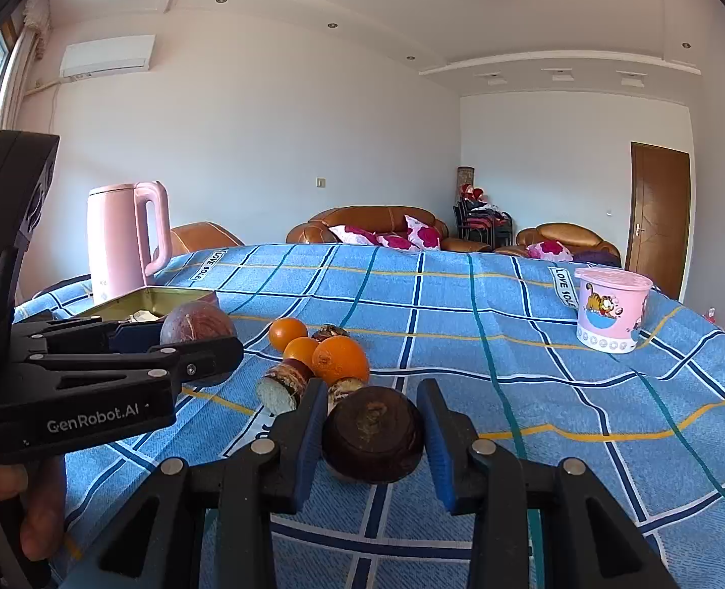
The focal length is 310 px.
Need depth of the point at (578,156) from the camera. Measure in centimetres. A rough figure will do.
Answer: 301 centimetres.
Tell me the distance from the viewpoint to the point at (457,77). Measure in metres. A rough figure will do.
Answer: 3.34 metres.
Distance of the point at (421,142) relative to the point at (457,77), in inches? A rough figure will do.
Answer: 46 inches.
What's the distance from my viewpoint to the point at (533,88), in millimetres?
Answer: 3118 millimetres.
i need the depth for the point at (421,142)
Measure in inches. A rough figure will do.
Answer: 144 inches.
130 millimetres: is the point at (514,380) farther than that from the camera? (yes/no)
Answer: Yes.
